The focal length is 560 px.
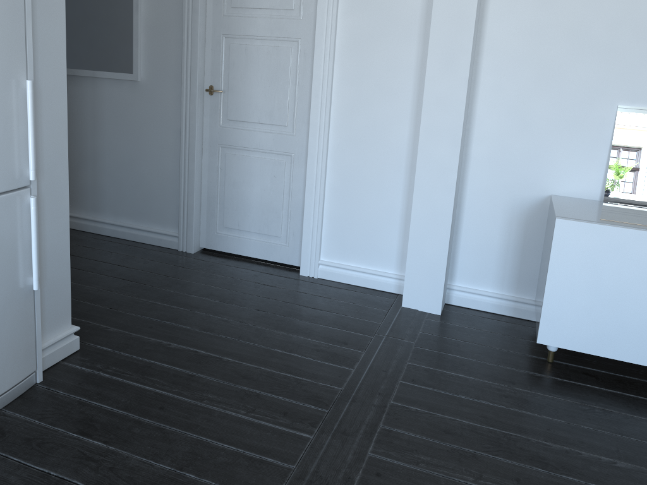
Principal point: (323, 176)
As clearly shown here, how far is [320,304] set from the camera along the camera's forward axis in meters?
3.18

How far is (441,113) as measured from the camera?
296 cm

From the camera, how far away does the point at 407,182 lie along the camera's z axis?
10.8 ft

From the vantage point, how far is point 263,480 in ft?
5.92

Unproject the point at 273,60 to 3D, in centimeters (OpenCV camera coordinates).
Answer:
(-31, -73, 351)

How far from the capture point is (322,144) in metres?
3.40

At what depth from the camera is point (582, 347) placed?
256cm

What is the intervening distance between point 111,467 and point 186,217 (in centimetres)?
214

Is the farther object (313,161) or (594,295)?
(313,161)

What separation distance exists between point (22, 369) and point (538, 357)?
2301 millimetres

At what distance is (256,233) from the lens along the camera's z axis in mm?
3756

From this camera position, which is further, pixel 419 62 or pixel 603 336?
pixel 419 62

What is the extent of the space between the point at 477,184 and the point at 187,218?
194cm

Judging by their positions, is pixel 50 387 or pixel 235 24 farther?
pixel 235 24

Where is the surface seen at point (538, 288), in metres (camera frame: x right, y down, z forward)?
(1.15, 0.60, 2.98)

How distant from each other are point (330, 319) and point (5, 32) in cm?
201

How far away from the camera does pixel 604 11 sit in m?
2.81

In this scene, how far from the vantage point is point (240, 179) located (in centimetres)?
372

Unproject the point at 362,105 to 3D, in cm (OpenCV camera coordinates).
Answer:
(23, -42, 331)

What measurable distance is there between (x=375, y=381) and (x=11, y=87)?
184 centimetres

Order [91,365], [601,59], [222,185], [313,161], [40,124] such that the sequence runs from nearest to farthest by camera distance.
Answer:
[40,124], [91,365], [601,59], [313,161], [222,185]

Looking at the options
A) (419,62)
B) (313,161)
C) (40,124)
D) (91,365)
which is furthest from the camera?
(313,161)

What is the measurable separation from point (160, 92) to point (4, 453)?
7.97ft
